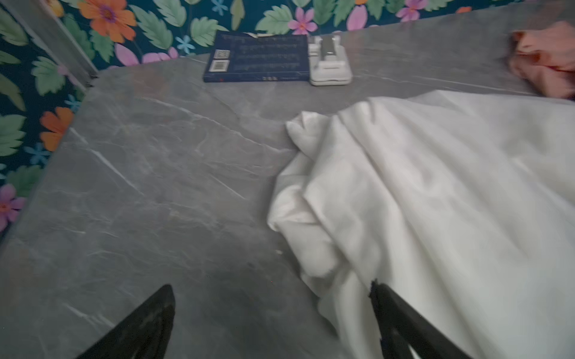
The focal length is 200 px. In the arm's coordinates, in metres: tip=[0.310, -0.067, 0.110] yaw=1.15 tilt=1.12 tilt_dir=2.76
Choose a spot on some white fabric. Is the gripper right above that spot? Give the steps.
White fabric: pixel (424, 193)
Going straight down, the gripper lands at: (283, 319)
Error right in the image ≈ 0.105 m
Error up in the image ≈ 0.062 m
Image right, in the arm's axes = (cos(yaw), sin(yaw)) = (cos(1.15), sin(1.15)) = (0.408, 0.913)
Image up, in the arm's axes = (-sin(yaw), cos(yaw)) = (-0.913, 0.408)
Move = error right * image right + error up * image up = 0.105 * (0.408, 0.913) + 0.062 * (-0.913, 0.408) = (-0.014, 0.121) m
Goal = tip + move = (0.310, -0.067) + (-0.014, 0.121) = (0.296, 0.054) m
Distance to move = sqrt((-0.014)^2 + 0.121^2) = 0.122 m
Lined up (within 0.02 m)? 0.122 >= 0.02, so no
